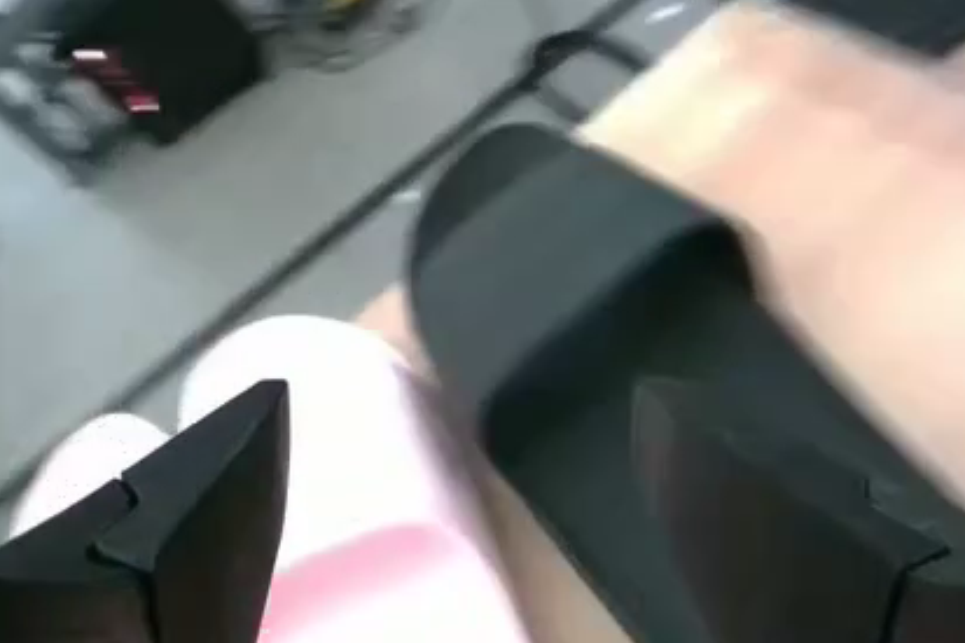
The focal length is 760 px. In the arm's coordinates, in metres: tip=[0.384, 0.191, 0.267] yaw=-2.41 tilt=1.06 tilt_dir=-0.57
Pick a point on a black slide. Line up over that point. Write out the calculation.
Black slide: at (573, 312)
Going straight down, the gripper lands at: (620, 586)
Gap right in the picture ~ 0.005 m (measured parallel to the ground, though from here the point appears left of the landing spot)
Gap up in the picture ~ 0.061 m
Picture right, in the arm's axes = (cos(yaw), sin(yaw)) = (cos(-2.41), sin(-2.41)) = (-0.744, -0.668)
Picture up, in the arm's axes = (-sin(yaw), cos(yaw)) = (0.668, -0.744)
Move = gap right * picture right + gap up * picture up = 0.005 * (-0.744, -0.668) + 0.061 * (0.668, -0.744) = (0.037, -0.049) m
New position = tip + move = (0.384, 0.191) + (0.037, -0.049) = (0.421, 0.142) m
Length of the move = sqrt(0.037**2 + (-0.049)**2) = 0.061 m
Lined up already (within 0.02 m)? 0.061 >= 0.02, so no
